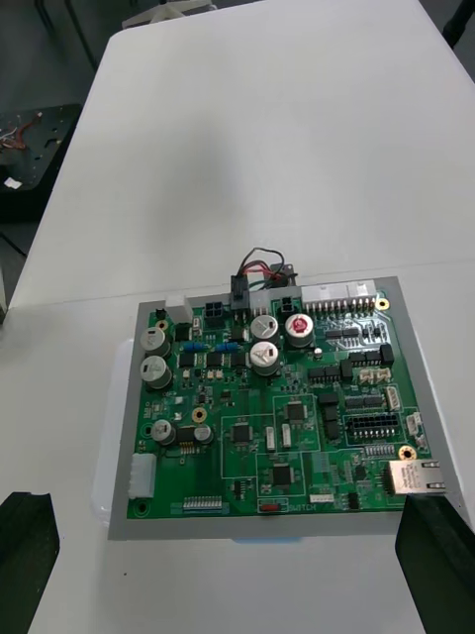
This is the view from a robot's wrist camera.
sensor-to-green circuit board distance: 0.229 metres
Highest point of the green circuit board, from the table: 0.150 metres
